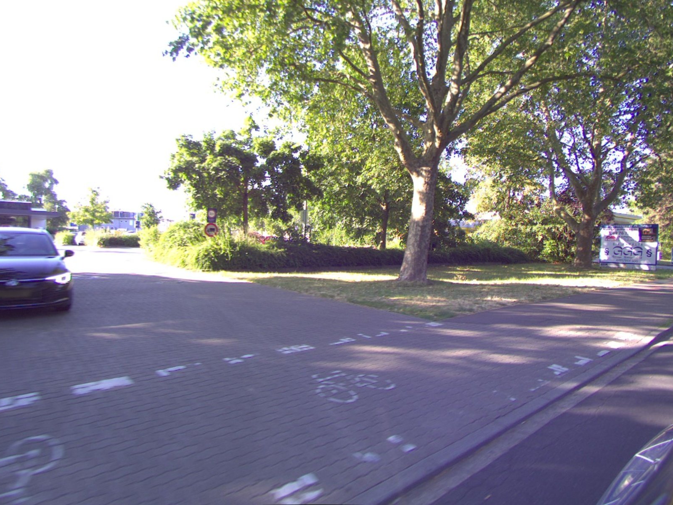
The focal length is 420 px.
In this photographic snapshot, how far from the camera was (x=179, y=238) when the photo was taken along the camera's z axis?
61.1 feet

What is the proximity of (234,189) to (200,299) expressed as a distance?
39.3 feet

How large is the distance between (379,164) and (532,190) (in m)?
18.6

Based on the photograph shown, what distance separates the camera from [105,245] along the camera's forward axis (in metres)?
30.9

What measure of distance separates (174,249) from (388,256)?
1130cm

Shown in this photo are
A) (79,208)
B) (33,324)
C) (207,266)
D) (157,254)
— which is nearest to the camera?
(33,324)

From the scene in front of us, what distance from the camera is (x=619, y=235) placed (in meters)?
28.8

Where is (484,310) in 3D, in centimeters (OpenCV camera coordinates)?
(315, 120, 913)

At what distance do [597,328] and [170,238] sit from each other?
16839 mm

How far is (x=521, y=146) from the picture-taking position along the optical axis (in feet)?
77.3

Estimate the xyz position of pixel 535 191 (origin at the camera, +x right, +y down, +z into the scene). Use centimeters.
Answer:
(1649, -487, 3560)

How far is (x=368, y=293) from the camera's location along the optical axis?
1095 cm

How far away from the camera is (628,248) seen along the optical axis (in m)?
28.5

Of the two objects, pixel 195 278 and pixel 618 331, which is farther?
pixel 195 278

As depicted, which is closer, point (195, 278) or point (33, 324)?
point (33, 324)

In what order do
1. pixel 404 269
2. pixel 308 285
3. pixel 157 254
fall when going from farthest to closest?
pixel 157 254 > pixel 404 269 > pixel 308 285

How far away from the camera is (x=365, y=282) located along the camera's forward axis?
1388 centimetres

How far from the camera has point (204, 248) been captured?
1690cm

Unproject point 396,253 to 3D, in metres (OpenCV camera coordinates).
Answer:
(3.32, 0.06, 23.77)

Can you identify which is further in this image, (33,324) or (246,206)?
(246,206)

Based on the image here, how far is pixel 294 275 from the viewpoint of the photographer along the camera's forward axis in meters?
15.5

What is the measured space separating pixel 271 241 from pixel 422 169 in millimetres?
8000

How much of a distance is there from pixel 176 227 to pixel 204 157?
151 inches
